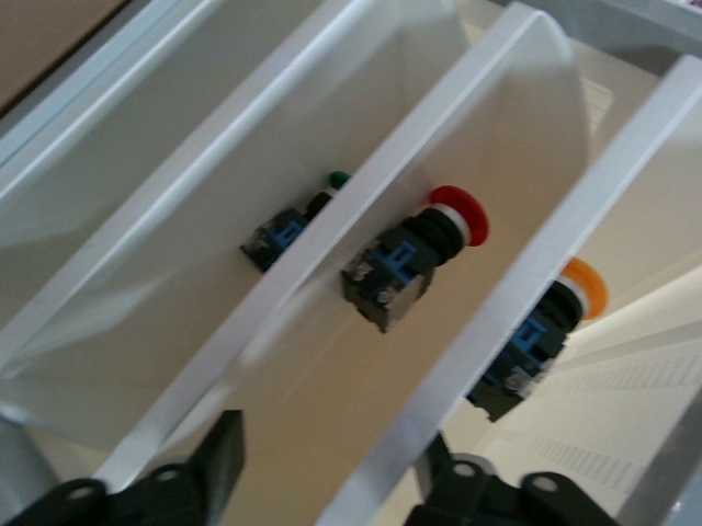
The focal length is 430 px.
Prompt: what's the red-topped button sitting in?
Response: a white slot between two dividers

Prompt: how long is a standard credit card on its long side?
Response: A standard credit card is about 85.6 mm long.

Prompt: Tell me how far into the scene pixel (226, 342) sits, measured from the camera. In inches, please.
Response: 5.8

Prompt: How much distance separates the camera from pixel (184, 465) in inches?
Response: 4.6

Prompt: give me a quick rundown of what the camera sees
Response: A white bin split by thin slanted dividers holds three push-button style parts with black and blue bodies, topped green, red and orange. Two black gripper fingers show at the bottom edge. The view is tilted and a bit blurry.

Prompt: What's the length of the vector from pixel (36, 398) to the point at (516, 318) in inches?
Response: 7.2

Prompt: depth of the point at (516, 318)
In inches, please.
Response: 5.1

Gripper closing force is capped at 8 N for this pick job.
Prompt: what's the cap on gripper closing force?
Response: 8 N

